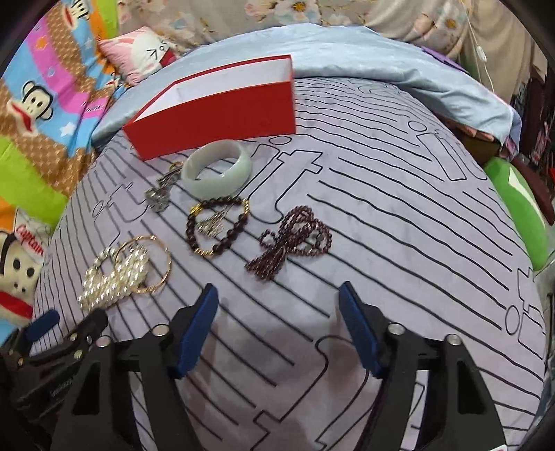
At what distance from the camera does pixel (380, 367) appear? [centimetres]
5.9 centimetres, roughly.

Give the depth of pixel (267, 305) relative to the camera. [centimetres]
Close to 13.5 centimetres.

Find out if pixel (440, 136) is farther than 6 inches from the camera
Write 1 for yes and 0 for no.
1

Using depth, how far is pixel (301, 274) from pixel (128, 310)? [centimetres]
The distance is about 15.1 centimetres.

